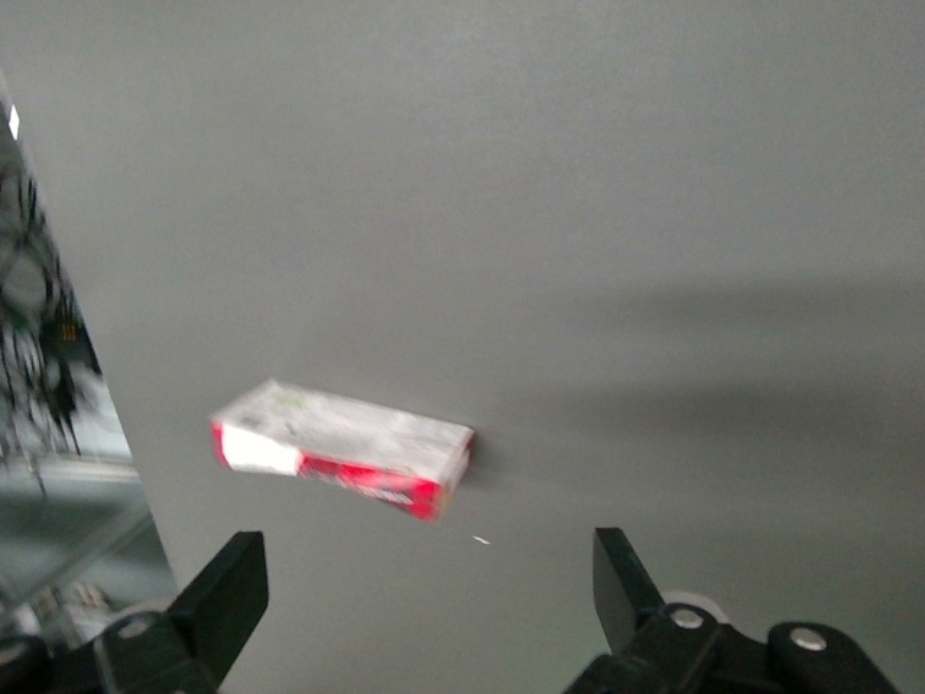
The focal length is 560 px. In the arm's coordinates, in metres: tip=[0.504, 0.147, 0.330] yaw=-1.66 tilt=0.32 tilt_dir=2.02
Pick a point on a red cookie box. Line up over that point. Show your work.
Red cookie box: at (346, 447)
Where the gripper would land: (559, 291)
Gap right in the image: about -0.167 m
Gap up in the image: about -0.127 m
Image right, in the arm's axes = (cos(yaw), sin(yaw)) = (cos(-1.66), sin(-1.66)) = (-0.089, -0.996)
Image up, in the arm's axes = (-sin(yaw), cos(yaw)) = (0.996, -0.089)
Move = gap right * image right + gap up * image up = -0.167 * (-0.089, -0.996) + (-0.127) * (0.996, -0.089) = (-0.112, 0.178) m
Target = tip + move = (0.504, 0.147) + (-0.112, 0.178) = (0.392, 0.325) m
Distance to move = sqrt((-0.112)^2 + 0.178^2) = 0.210 m
Lined up already (within 0.02 m)? 0.210 >= 0.02, so no
